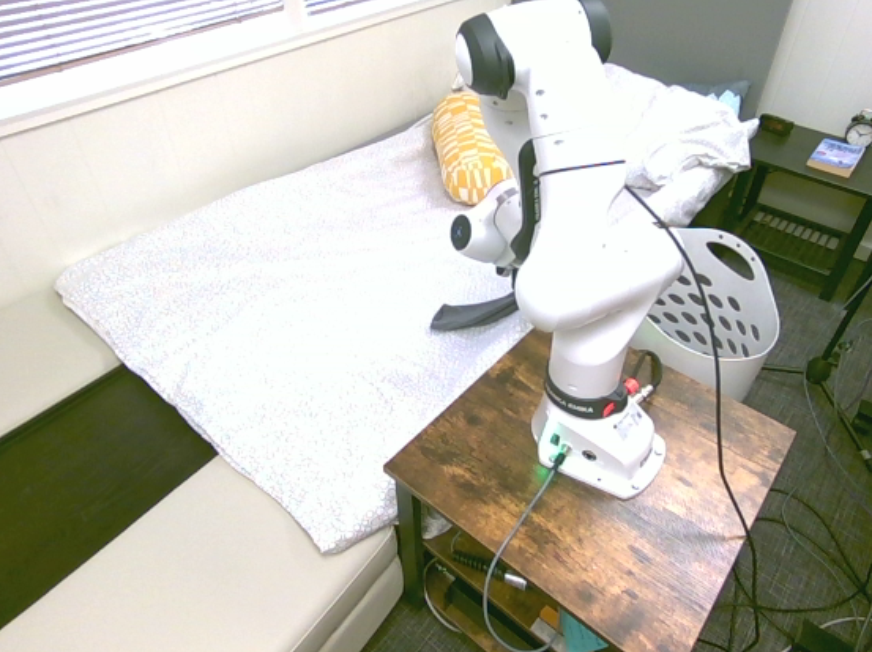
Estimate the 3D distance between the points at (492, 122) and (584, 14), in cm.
23.3
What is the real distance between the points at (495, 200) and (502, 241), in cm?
8.4
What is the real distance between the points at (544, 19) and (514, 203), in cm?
39.5
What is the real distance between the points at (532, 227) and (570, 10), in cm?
37.7
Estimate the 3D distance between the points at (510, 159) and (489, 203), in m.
0.164
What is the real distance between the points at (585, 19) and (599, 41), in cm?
3.4
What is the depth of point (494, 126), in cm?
99.4
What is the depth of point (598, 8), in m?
0.812
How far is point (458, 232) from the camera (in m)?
1.185
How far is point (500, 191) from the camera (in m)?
1.169
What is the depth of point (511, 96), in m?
0.938
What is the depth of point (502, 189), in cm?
116.9
